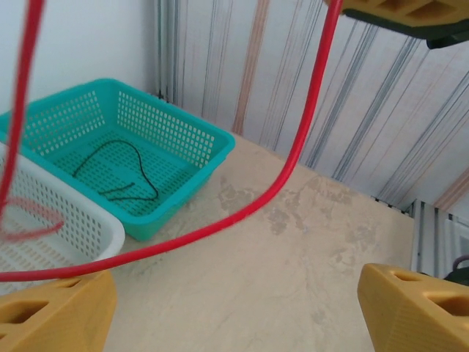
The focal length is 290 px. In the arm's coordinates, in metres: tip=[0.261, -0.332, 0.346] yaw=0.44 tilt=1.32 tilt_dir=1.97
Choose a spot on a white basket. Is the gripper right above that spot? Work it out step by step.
White basket: at (91, 235)
Where the gripper would land: below the image
Gap right in the image ≈ -0.156 m
Gap up in the image ≈ 0.190 m
Image right, in the arm's axes = (cos(yaw), sin(yaw)) = (cos(0.44), sin(0.44)) = (0.905, 0.426)
Image up, in the arm's axes = (-sin(yaw), cos(yaw)) = (-0.426, 0.905)
Move = gap right · image right + gap up · image up = -0.156 · (0.905, 0.426) + 0.190 · (-0.426, 0.905) = (-0.222, 0.105) m
Goal = tip + move = (0.261, -0.332) + (-0.222, 0.105) = (0.039, -0.227) m
Distance to move = √((-0.222)² + 0.105²) = 0.246 m
Lined up (within 0.02 m)? 0.246 ≥ 0.02, so no
